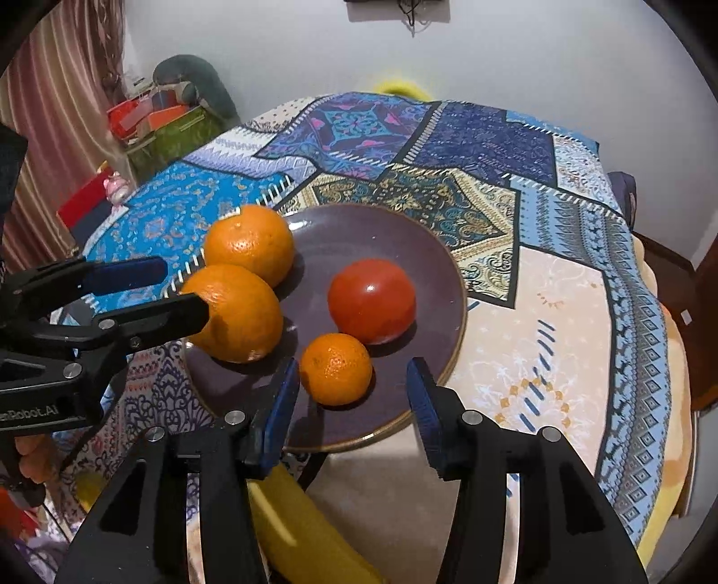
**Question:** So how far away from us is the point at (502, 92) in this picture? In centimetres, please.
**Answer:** 78.4 centimetres

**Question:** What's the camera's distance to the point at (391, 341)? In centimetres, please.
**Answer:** 16.4 centimetres

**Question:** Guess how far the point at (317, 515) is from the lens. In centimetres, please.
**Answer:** 9.6 centimetres

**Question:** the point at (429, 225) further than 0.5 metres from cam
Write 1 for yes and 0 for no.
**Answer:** 0

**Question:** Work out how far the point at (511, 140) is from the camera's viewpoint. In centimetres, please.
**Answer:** 31.0 centimetres

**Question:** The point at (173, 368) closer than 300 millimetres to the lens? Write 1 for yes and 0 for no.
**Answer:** 1

